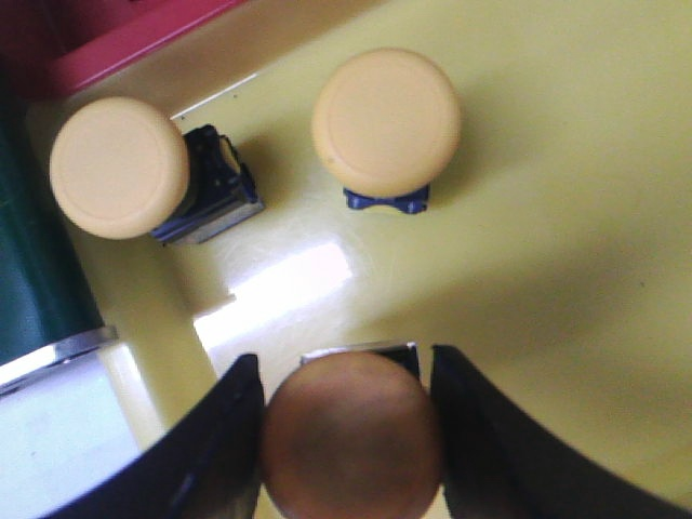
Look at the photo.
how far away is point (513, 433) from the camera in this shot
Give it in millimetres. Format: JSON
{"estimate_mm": 79}
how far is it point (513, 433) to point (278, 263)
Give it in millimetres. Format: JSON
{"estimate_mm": 150}
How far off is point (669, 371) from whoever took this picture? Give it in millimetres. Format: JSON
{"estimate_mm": 198}
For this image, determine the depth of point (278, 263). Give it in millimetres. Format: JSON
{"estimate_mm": 218}
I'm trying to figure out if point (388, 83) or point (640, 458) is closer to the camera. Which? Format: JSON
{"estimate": "point (388, 83)"}
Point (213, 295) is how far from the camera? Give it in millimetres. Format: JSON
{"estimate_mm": 221}
